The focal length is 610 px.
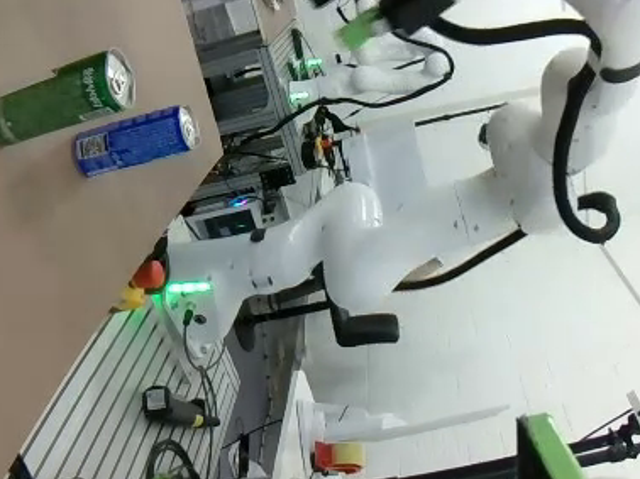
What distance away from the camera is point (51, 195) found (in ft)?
2.041

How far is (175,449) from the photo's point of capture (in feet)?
3.150

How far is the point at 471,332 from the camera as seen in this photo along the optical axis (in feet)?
13.052

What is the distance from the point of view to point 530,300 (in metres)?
4.095

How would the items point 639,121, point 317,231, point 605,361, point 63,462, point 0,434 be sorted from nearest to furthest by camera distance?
1. point 0,434
2. point 63,462
3. point 317,231
4. point 605,361
5. point 639,121

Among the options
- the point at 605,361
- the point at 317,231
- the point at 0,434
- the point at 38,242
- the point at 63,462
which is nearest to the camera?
the point at 0,434

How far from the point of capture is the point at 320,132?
2.779 meters

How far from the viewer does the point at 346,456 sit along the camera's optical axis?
4.283ft

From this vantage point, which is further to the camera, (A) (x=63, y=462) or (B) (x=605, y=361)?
(B) (x=605, y=361)

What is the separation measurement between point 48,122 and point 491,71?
4193mm

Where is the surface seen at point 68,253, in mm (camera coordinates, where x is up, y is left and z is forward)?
(-14, 279, 643)

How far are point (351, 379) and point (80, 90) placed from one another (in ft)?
11.772

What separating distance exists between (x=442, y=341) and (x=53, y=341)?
142.80 inches

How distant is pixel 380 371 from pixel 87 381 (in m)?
3.204

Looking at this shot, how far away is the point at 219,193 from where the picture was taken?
8.836 feet

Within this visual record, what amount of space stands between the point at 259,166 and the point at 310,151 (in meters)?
0.248

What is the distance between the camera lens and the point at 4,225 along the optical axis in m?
0.523

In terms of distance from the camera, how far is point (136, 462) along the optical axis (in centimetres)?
88.9

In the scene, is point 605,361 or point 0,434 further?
point 605,361

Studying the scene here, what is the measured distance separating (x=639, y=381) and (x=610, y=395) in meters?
0.205

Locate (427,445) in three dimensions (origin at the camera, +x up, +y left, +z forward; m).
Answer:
(-1.133, -0.592, 3.212)

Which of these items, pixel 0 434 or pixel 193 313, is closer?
pixel 0 434

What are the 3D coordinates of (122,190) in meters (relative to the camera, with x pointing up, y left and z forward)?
(0.070, 0.277, 0.832)
